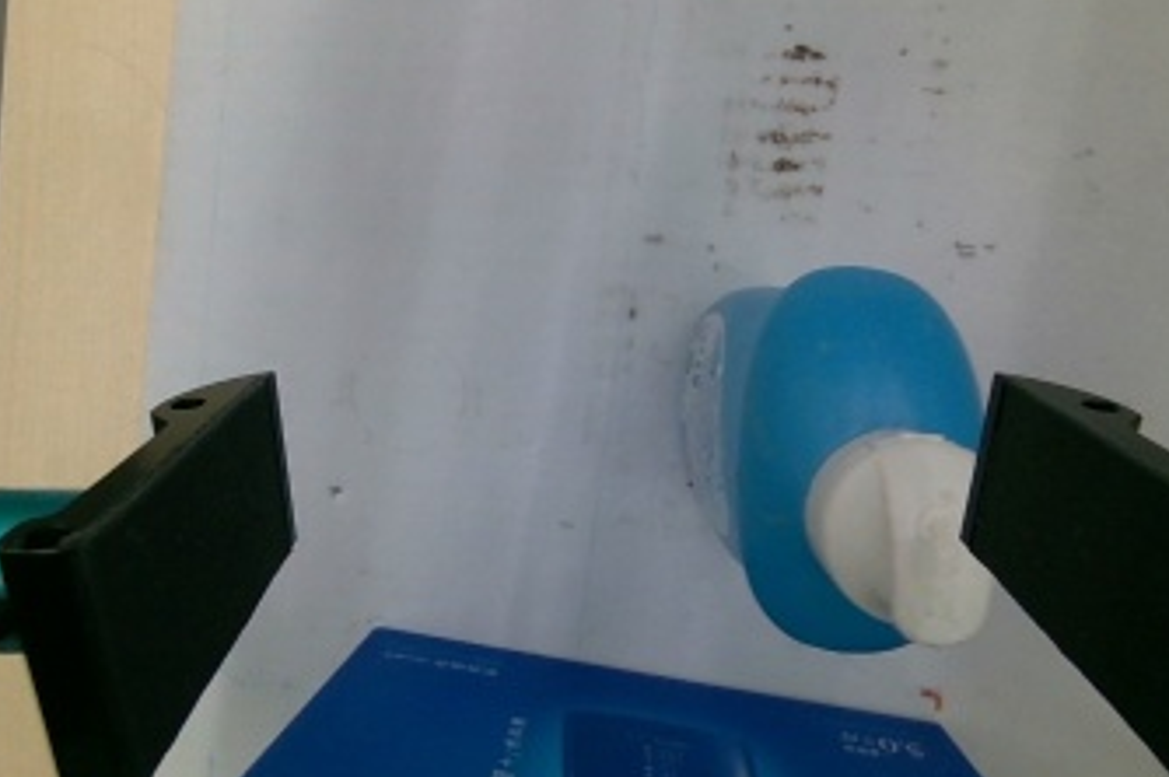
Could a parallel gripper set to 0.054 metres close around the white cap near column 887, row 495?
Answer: Yep
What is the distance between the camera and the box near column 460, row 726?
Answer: Close to 0.261 metres.
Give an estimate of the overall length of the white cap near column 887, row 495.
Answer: My estimate is 0.035 metres.
